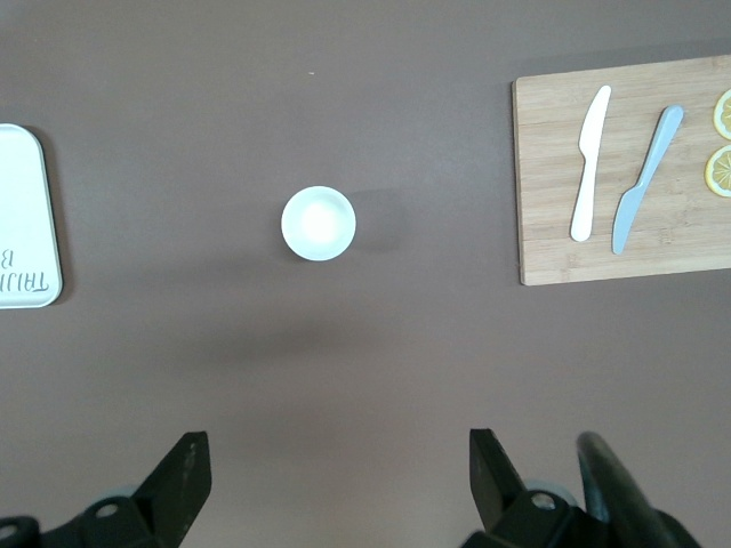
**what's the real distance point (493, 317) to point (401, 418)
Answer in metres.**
Around 0.175 m

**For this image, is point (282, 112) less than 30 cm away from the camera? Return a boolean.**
False

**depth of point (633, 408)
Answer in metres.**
Around 0.562 m

